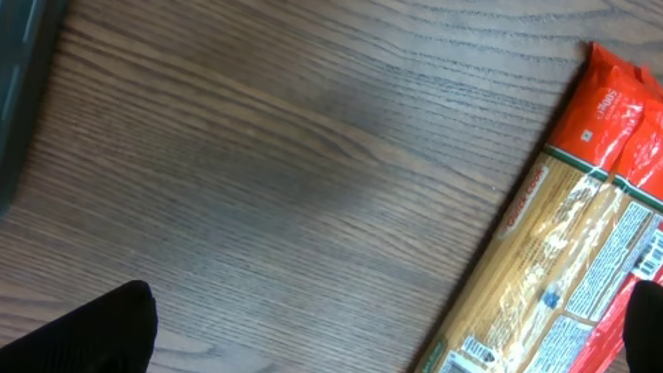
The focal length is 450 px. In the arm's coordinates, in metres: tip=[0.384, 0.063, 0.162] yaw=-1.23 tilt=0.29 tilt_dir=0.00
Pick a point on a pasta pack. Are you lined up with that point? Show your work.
Pasta pack: pixel (604, 181)
Going straight down, the gripper lands at: (352, 152)
Error right in the picture ≈ 0.140 m
Error up in the picture ≈ -0.010 m
Picture right, in the arm's axes = (cos(yaw), sin(yaw)) = (cos(-1.23), sin(-1.23)) = (0.334, -0.942)
Picture up, in the arm's axes = (-sin(yaw), cos(yaw)) = (0.942, 0.334)
Move = error right · picture right + error up · picture up = 0.140 · (0.334, -0.942) + (-0.010) · (0.942, 0.334) = (0.037, -0.135) m
New position = tip + move = (0.384, 0.063) + (0.037, -0.135) = (0.421, -0.072) m
Length of the move = √(0.037² + (-0.135)²) = 0.140 m
Lined up (within 0.02 m)? 0.140 ≥ 0.02, so no
